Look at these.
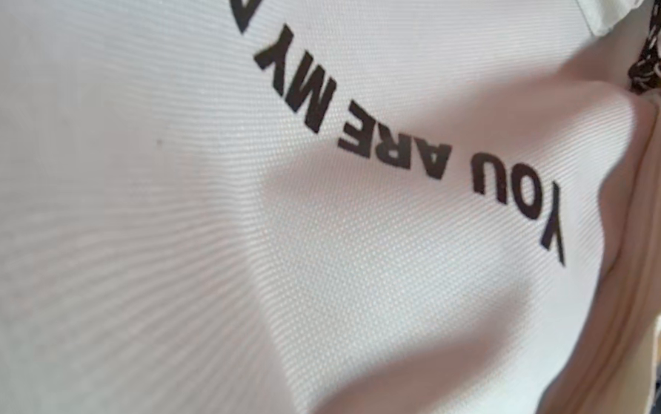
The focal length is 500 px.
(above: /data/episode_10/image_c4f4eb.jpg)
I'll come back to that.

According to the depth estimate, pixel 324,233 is 4.5 in from the camera.
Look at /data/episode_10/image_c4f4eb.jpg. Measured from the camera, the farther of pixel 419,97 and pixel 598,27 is pixel 598,27.
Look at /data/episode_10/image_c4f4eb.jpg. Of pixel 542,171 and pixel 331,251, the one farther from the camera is pixel 542,171.
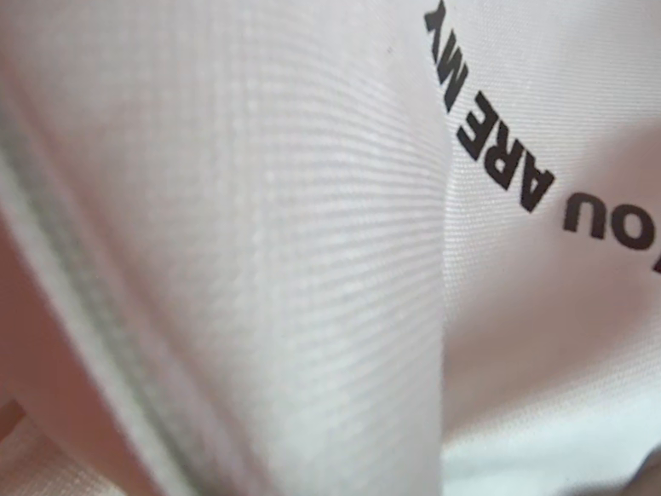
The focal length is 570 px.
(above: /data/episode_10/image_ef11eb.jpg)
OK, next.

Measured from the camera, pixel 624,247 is 5.8 in away.
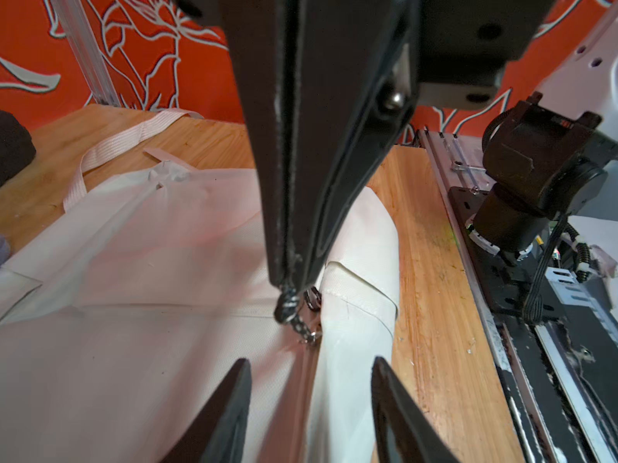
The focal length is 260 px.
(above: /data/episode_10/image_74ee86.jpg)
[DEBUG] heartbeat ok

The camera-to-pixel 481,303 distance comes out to 10.5 in.
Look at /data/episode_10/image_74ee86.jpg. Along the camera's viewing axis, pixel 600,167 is 8.5 in out.
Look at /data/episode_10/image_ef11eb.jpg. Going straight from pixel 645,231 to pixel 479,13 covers 2.8 in.
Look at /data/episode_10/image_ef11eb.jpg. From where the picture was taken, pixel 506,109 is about 6.1 in away.
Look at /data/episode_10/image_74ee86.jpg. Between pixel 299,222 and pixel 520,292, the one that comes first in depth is pixel 299,222.
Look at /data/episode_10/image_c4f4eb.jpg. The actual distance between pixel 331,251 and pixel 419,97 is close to 2.6 in.
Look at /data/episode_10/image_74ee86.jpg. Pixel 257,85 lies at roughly 2.5 in from the camera.
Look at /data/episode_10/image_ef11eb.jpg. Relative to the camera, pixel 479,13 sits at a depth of 5.8 in.
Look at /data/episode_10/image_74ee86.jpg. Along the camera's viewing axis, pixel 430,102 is 3.9 in out.
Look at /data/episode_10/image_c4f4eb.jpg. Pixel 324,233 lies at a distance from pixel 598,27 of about 6.3 in.
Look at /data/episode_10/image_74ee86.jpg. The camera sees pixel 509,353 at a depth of 9.3 in.
